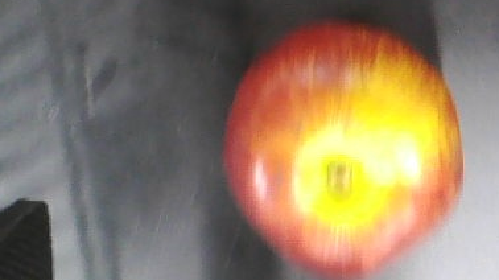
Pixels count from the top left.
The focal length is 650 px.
From the tips of the fingers, how far forward along the approach axis is the red apple near column 343, row 156? Give it in centimeters.
Answer:
About 5.7 cm
Which direction, left or right, aligns the end effector with the red apple near column 343, row 156?
Answer:
Right
